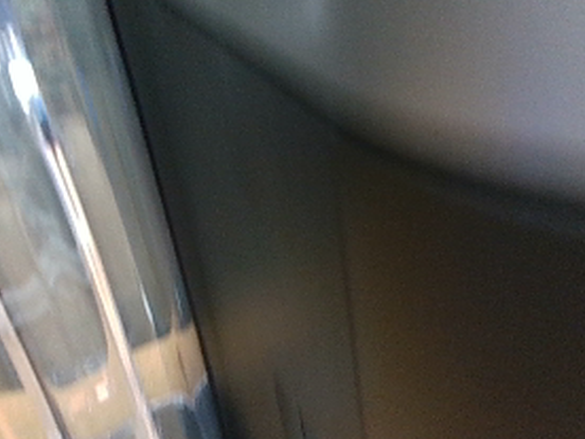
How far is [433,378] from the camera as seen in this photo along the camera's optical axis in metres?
0.081

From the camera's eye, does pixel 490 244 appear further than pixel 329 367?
No

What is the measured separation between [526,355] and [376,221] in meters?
0.024

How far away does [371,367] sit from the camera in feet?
0.318

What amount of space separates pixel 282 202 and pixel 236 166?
0.020 metres

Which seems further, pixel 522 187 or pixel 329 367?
pixel 329 367

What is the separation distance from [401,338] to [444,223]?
0.91 inches

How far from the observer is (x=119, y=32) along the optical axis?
0.175 m

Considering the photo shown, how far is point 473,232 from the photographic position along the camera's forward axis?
0.209 feet

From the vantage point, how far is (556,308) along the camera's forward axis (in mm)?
59

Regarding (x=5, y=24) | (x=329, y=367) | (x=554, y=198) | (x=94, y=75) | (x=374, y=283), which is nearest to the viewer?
(x=554, y=198)

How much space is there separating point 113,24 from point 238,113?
0.082 meters

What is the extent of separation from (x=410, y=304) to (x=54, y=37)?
0.401ft

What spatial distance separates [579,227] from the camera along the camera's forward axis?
2.12 inches

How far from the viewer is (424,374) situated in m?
0.083

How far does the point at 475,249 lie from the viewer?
0.065m

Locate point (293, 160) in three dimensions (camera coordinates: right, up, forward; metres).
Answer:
(0.000, 0.009, 0.096)

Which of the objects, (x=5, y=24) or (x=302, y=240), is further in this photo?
(x=5, y=24)

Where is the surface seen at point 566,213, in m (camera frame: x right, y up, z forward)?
(0.023, 0.001, 0.055)

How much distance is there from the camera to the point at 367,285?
0.289 ft

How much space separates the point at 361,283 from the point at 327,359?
2.9cm

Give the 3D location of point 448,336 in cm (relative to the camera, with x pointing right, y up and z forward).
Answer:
(1.8, -1.3, 7.4)

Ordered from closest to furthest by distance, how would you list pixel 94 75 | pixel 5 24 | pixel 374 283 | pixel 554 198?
pixel 554 198
pixel 374 283
pixel 5 24
pixel 94 75
